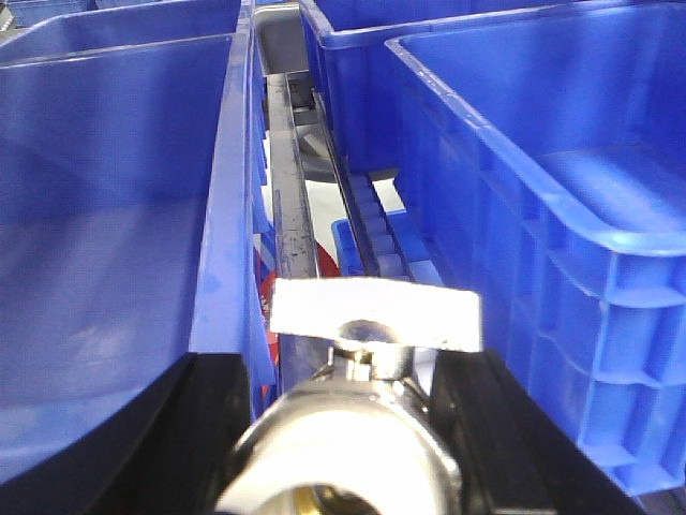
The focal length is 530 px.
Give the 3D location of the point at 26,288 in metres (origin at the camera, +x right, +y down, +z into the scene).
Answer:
(-0.283, 0.052, 0.486)

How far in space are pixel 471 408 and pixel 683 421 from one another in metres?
0.210

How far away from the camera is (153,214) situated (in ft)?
1.914

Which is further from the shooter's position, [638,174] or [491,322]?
[638,174]

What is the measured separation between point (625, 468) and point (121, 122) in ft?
1.714

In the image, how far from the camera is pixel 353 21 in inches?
34.02

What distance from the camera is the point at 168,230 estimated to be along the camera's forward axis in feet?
1.819

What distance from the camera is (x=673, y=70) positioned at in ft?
1.892

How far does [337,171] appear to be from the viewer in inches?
25.12

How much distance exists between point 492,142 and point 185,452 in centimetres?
24.6

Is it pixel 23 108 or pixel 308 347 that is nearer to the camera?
pixel 308 347

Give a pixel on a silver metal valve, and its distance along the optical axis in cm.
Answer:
(345, 442), 8.6 cm

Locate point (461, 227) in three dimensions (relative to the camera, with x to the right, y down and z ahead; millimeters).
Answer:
(92, -3, 379)

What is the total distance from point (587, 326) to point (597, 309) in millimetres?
14

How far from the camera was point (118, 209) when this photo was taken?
1.942 feet

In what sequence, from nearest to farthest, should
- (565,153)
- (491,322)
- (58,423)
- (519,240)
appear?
(58,423)
(519,240)
(491,322)
(565,153)

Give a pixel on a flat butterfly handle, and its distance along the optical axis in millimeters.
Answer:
(375, 318), 105 millimeters

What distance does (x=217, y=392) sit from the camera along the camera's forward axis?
94mm

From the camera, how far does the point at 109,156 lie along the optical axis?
570mm
